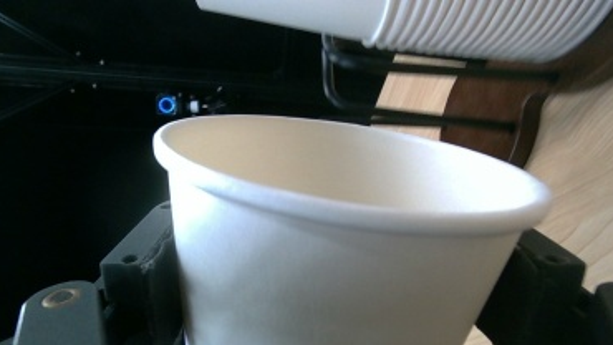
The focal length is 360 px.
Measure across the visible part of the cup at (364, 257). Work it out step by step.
True size ≈ 5.8 cm
Edges: (179, 257), (509, 257)
Size in pixels = 509 − 179 = 330 px
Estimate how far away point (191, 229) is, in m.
0.062
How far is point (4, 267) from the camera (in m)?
1.305
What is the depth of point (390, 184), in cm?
11.1
